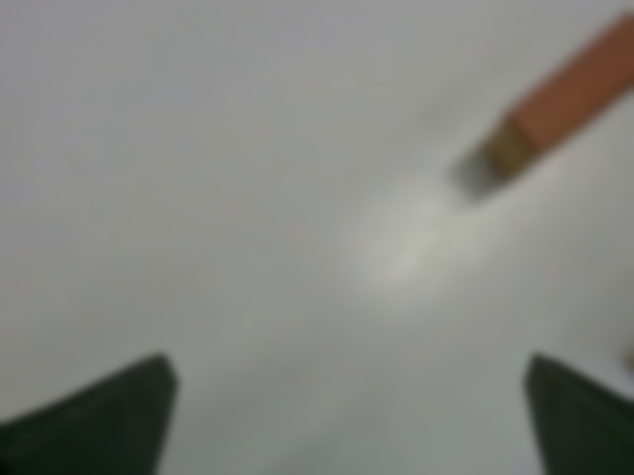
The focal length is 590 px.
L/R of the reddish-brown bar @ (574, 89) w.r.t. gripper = Right.
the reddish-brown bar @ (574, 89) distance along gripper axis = 18.9 centimetres.
